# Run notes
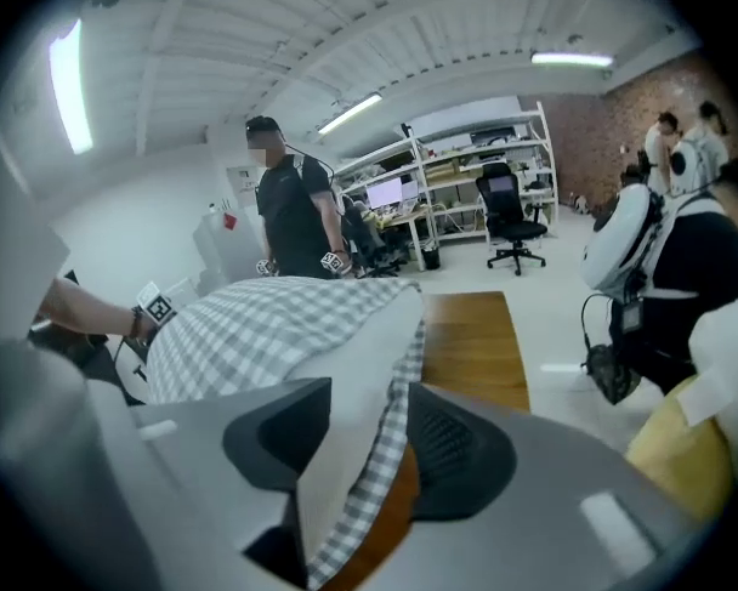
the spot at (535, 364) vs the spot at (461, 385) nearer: spot at (461, 385)
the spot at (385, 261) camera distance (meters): 2.61
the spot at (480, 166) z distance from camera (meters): 2.12
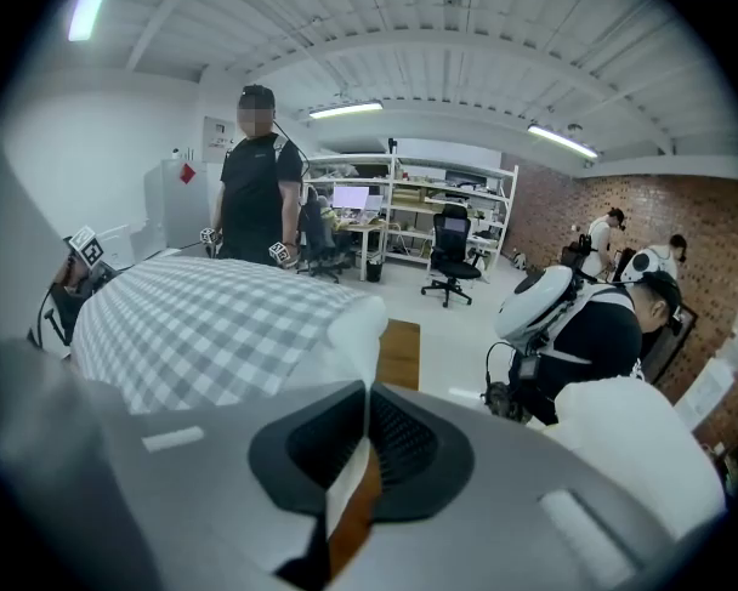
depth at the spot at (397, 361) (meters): 0.43
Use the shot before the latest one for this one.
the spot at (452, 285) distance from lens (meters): 1.94
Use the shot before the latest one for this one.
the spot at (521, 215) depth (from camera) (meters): 1.68
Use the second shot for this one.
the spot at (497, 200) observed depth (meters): 2.66
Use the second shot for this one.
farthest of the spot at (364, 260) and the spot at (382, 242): spot at (382, 242)
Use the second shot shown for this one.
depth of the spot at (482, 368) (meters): 1.46
